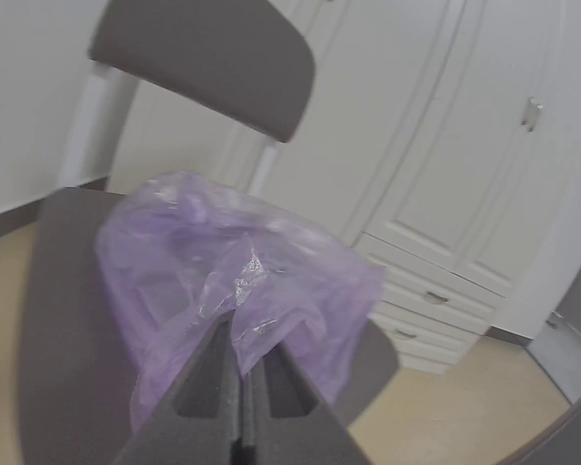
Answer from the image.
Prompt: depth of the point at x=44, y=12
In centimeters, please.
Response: The point at x=44, y=12 sits about 30.8 centimeters away.

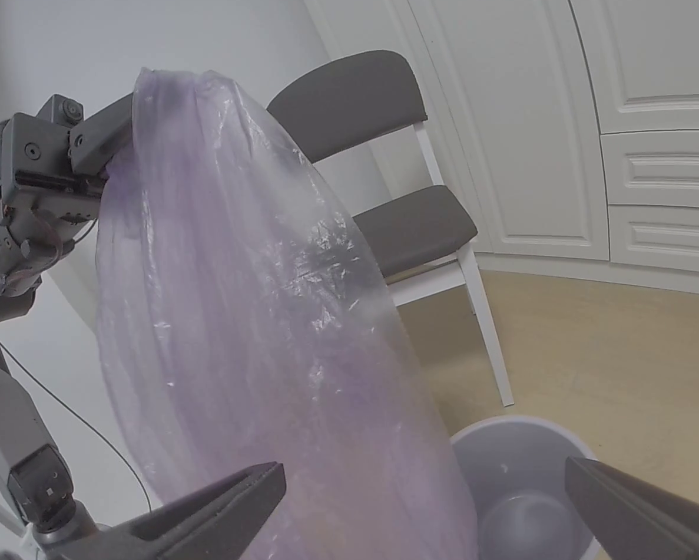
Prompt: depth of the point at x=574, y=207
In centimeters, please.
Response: The point at x=574, y=207 sits about 67.5 centimeters away.

